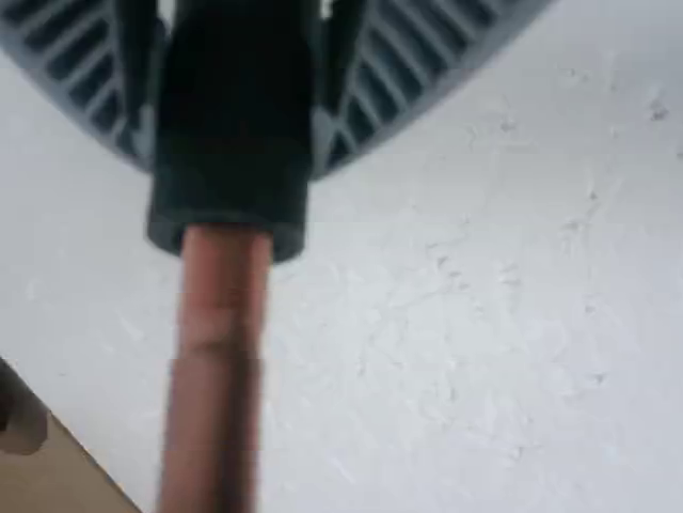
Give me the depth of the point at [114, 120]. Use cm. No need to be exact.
9
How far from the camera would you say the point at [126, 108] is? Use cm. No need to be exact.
8
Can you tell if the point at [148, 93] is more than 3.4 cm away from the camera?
yes
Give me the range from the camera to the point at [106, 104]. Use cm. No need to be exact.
8
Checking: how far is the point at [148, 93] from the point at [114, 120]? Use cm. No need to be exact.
1
